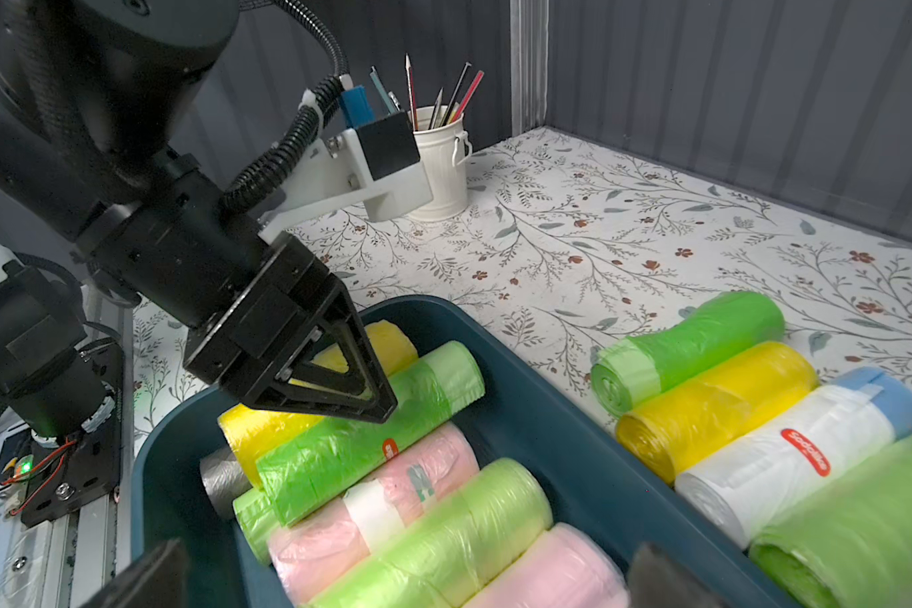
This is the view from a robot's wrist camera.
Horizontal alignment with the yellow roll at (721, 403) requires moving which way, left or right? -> Right.
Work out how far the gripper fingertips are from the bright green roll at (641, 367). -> 0.273 meters.
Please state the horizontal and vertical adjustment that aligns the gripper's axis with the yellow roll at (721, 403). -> 0.196 meters right, 0.087 meters down.
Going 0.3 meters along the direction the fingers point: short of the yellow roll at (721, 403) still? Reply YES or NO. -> NO.
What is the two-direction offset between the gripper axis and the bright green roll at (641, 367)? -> 0.160 meters right, 0.083 meters down.
